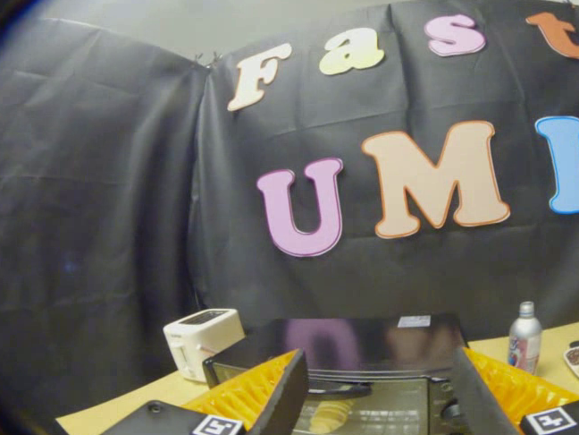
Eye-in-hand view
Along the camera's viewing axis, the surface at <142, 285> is 880mm out.
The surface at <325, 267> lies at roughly 800mm from the camera.
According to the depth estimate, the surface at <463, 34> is 627mm from the camera.
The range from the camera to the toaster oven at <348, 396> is 241mm.
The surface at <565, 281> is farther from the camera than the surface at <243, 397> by 373mm.
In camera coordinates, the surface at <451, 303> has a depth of 616mm.
